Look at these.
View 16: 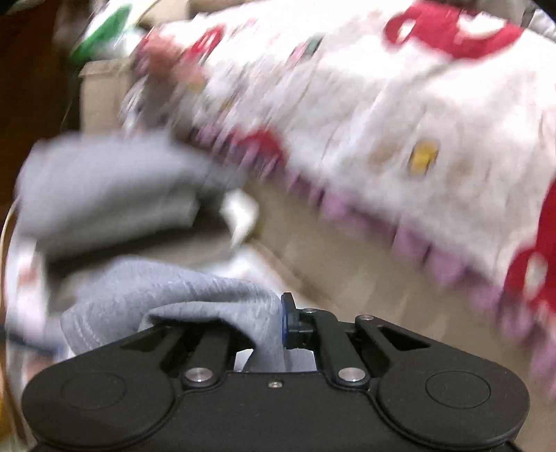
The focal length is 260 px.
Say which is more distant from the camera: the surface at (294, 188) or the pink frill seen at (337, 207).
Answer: The surface at (294, 188).
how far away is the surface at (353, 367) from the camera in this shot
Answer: Around 2.3 inches.
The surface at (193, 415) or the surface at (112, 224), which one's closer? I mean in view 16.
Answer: The surface at (193, 415).
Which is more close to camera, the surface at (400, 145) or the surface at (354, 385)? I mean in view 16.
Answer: The surface at (354, 385).
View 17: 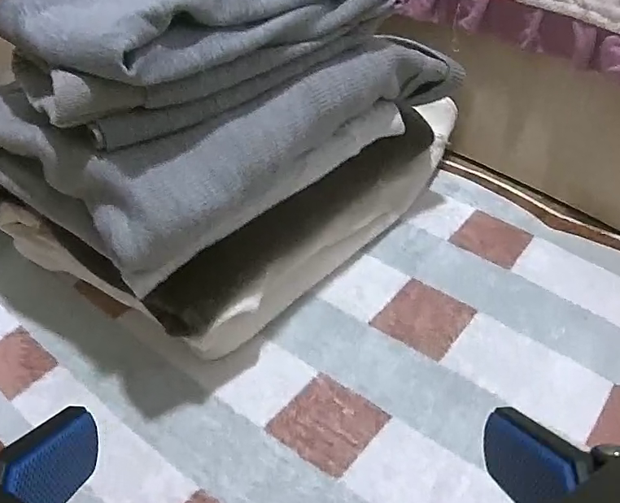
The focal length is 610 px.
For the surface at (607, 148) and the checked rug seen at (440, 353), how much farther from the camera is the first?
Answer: Around 3.0 inches.
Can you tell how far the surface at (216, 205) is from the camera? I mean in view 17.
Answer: Around 14.1 inches.
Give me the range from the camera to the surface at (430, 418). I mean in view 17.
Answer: Around 17.4 inches.
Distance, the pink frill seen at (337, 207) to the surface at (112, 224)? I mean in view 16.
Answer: Around 12.7 inches.
